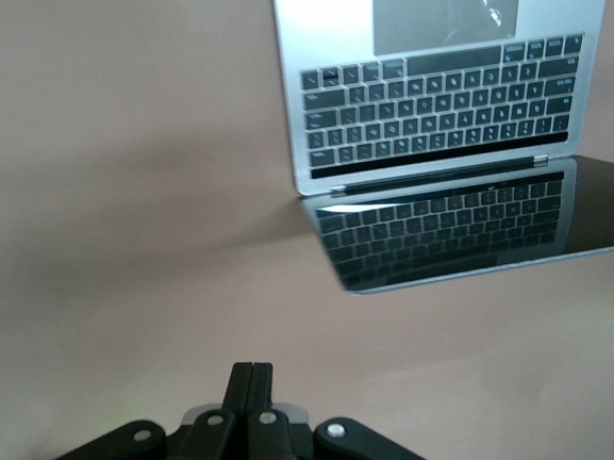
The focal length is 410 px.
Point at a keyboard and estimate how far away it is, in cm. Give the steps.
Position in the image: (376, 114)
Opposite edges: (305, 124), (572, 89)
Size in the image = √((572 − 305)² + (124 − 89)²) = 269 px
True size ≈ 26.9 cm
Depth = focal length × true size ÷ size in the image = 410 × 26.9 ÷ 269 = 41.0 cm
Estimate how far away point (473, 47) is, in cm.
38.0
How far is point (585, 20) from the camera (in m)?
0.381
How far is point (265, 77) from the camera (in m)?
0.378
